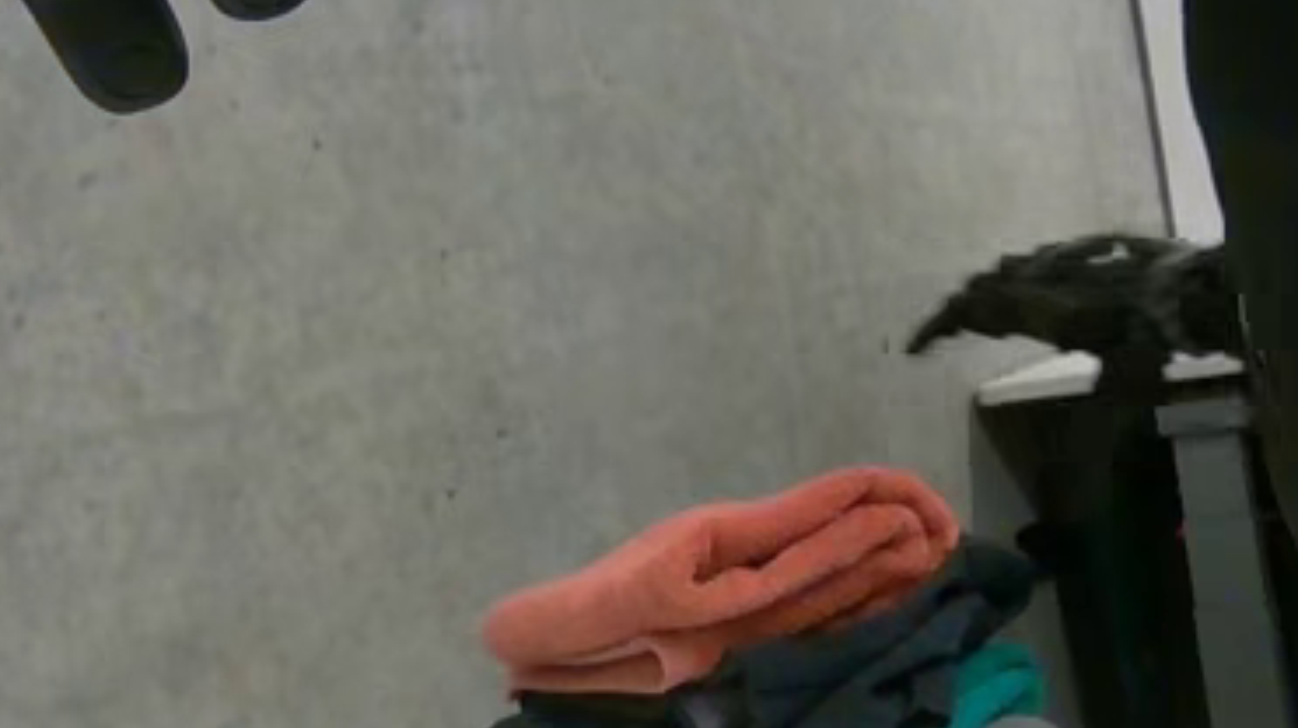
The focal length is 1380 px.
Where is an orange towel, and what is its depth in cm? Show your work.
Position in the image: (722, 561)
Endpoints: (693, 510), (745, 644)
Apparent size = √((745 - 693)² + (644 - 510)²) = 144 px
Real size ≈ 6.8 cm
Distance from the camera = focal length · real size / apparent size = 1380 · 6.8 / 144 = 65.2 cm
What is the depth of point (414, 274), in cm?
100.4
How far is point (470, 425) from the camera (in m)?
1.037
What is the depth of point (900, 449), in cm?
163.7
